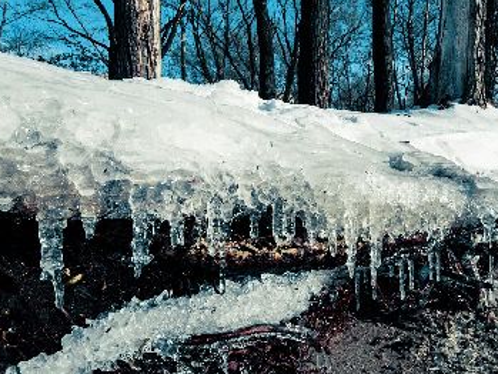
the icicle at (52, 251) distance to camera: 118.4 cm
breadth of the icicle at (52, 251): 4.3 cm
